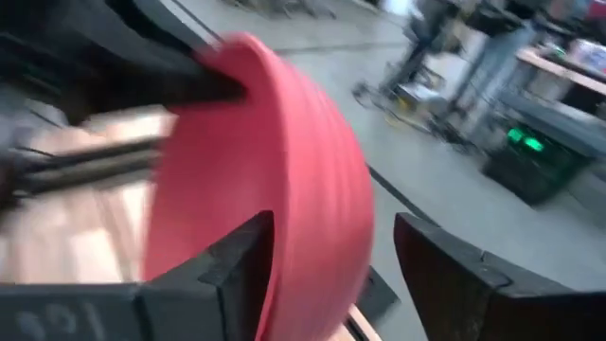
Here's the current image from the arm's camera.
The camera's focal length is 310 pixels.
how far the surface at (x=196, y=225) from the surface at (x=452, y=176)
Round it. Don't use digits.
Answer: Two hundred eighteen centimetres.
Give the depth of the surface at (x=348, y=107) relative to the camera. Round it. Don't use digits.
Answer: Two hundred fifty-nine centimetres.
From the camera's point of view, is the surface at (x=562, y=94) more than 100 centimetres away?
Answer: Yes.
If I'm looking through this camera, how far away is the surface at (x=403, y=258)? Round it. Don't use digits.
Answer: Ten centimetres.
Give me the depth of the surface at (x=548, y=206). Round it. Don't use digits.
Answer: Two hundred five centimetres.
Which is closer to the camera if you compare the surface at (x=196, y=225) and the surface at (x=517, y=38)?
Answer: The surface at (x=196, y=225).
